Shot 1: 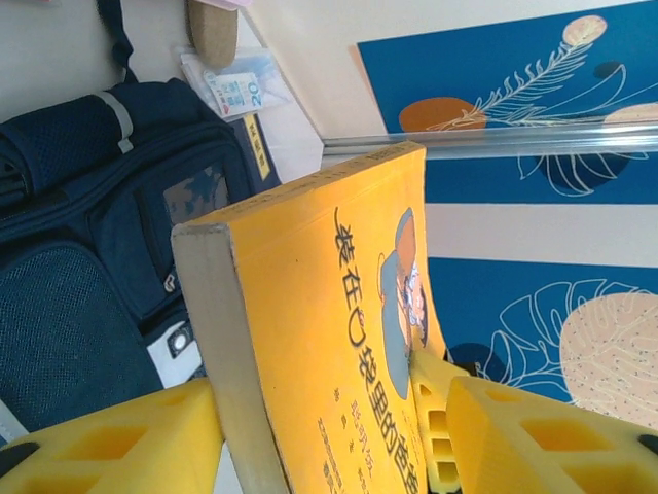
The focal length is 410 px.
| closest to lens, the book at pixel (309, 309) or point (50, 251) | the book at pixel (309, 309) |
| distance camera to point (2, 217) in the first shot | 229 mm |
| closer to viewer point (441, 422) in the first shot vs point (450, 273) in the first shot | point (441, 422) in the first shot |
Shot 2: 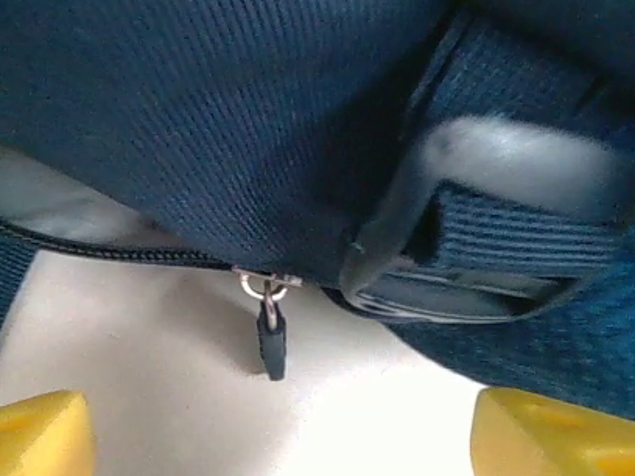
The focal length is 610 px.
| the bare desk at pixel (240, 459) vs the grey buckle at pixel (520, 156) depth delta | 73 mm |
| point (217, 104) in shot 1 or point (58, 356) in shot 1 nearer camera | point (58, 356) in shot 1 |
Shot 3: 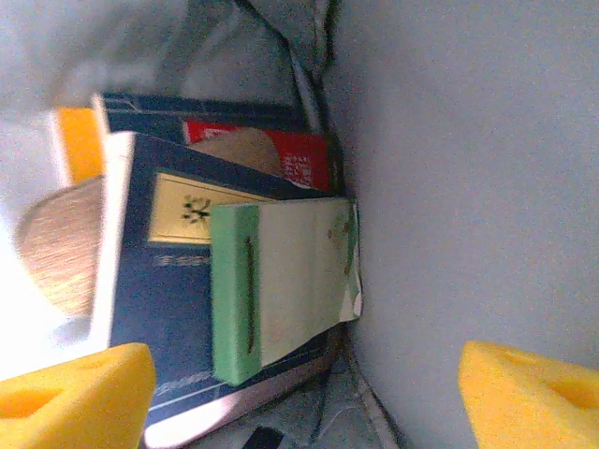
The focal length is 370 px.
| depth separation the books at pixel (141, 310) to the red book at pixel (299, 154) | 119 mm |
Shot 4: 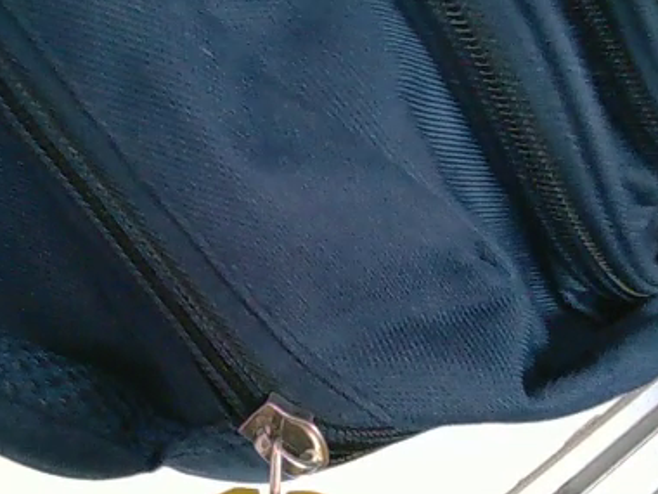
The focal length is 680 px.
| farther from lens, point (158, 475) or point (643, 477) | point (643, 477) |
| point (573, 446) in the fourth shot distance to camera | 291 mm |
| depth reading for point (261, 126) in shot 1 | 573 mm |
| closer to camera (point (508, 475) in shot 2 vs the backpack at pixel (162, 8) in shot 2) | the backpack at pixel (162, 8) in shot 2 |
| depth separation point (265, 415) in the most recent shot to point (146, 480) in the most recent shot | 122 mm |
